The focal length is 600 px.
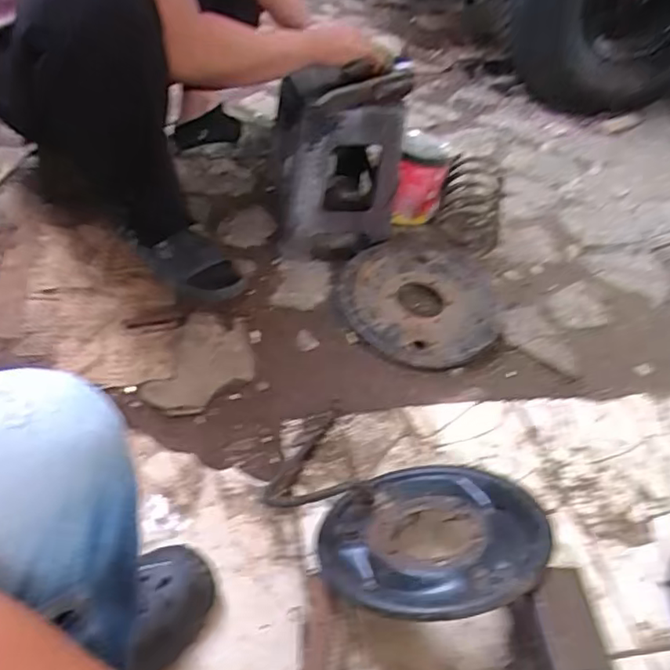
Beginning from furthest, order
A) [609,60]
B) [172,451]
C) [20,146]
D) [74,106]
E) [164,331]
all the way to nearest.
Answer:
[609,60], [20,146], [164,331], [172,451], [74,106]

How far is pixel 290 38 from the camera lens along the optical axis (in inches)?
40.14

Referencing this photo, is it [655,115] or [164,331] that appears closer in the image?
[164,331]

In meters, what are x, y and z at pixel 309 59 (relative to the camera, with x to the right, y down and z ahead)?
(-0.046, -0.482, 1.061)

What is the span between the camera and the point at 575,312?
46.59 inches

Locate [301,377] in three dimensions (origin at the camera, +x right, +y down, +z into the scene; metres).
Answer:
(-0.057, 0.071, 1.001)

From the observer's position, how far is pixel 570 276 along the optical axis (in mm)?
1297

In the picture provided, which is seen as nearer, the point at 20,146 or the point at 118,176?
the point at 118,176

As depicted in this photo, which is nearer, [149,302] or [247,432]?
[247,432]

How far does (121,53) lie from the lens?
70.2cm

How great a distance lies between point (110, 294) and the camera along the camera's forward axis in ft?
3.38

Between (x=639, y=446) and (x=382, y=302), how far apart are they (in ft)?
1.59

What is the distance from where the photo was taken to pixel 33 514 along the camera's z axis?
0.30 metres

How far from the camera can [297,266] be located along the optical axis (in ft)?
3.92

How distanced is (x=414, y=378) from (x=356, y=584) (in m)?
0.43

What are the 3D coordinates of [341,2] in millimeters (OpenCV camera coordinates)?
(23, -1310, 2400)

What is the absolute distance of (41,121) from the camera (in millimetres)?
833

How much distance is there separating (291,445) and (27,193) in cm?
73.3

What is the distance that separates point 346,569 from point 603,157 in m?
1.47

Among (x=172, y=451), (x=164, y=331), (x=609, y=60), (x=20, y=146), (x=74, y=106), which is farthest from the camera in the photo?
(x=609, y=60)

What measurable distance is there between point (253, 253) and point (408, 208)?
0.35m

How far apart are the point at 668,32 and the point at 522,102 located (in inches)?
15.59

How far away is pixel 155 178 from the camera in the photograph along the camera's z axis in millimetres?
886
